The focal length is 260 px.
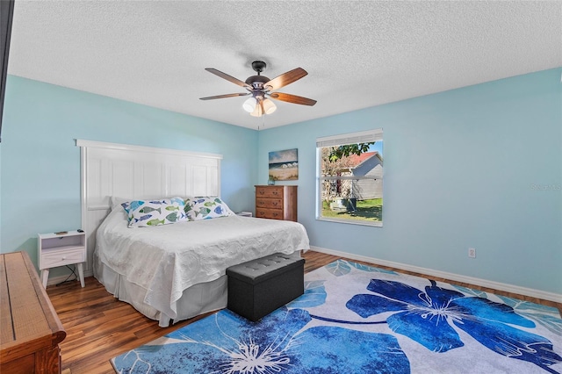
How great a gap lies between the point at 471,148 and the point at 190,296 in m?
3.62

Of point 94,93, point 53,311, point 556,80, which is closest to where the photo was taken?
point 53,311

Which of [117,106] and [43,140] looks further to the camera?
[117,106]

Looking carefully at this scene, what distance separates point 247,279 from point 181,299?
0.61 metres

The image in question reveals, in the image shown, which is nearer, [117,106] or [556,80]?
[556,80]

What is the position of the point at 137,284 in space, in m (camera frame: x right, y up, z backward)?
(-1.37, -0.93, -2.49)

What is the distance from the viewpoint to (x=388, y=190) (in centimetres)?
395

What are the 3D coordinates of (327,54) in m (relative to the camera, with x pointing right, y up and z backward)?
(0.44, 1.25, -2.47)

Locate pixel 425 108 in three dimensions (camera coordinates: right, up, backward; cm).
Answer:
(198, 108, -359)

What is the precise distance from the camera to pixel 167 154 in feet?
13.8

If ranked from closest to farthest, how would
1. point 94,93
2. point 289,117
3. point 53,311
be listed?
1. point 53,311
2. point 94,93
3. point 289,117

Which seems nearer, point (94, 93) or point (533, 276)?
point (533, 276)

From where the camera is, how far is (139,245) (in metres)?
2.53

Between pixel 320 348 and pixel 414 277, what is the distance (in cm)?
205

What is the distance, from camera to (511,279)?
9.84 ft

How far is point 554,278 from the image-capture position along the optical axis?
2764mm

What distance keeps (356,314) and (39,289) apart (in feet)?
7.61

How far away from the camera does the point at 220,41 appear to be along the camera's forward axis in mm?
2227

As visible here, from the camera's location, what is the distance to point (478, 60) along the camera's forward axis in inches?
101

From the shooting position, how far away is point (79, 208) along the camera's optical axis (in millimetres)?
3379

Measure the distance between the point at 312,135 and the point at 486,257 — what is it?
3.13m

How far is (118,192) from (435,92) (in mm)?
4547

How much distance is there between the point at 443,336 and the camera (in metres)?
2.10
